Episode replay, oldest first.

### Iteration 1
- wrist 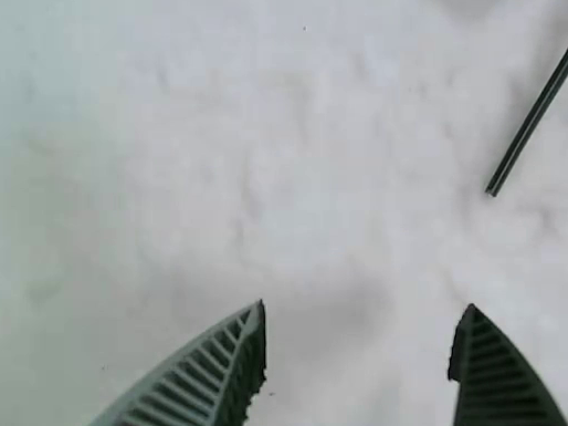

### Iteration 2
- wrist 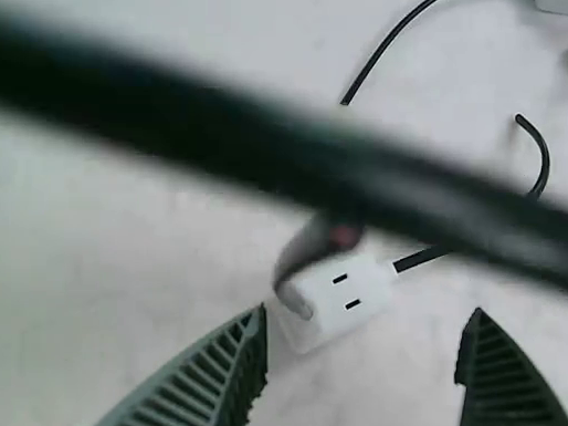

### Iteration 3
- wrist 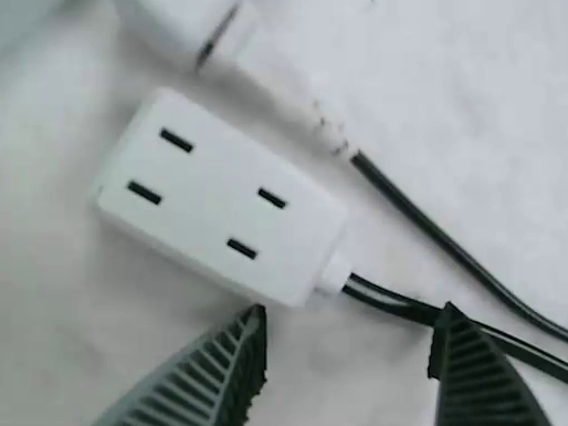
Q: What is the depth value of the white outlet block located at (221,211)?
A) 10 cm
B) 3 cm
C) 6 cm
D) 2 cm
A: A) 10 cm
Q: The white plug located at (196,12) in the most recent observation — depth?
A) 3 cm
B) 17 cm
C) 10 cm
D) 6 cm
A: C) 10 cm
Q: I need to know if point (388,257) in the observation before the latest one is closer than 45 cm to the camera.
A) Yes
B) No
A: A) Yes
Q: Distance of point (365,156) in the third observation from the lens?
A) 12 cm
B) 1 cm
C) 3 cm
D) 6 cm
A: A) 12 cm
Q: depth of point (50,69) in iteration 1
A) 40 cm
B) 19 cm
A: B) 19 cm
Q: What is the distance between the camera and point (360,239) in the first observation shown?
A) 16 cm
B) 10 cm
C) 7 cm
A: A) 16 cm
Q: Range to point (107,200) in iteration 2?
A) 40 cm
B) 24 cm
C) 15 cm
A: B) 24 cm
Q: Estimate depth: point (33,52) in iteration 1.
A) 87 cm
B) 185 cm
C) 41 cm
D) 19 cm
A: D) 19 cm
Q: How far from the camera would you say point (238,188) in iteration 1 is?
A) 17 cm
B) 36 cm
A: A) 17 cm
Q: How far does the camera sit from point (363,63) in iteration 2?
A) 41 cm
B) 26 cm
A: B) 26 cm
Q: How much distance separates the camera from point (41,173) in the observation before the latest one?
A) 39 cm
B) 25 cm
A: B) 25 cm
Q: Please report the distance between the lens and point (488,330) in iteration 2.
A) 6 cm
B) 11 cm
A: B) 11 cm
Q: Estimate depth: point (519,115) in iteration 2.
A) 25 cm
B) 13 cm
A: A) 25 cm
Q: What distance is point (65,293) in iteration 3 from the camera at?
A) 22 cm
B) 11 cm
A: B) 11 cm
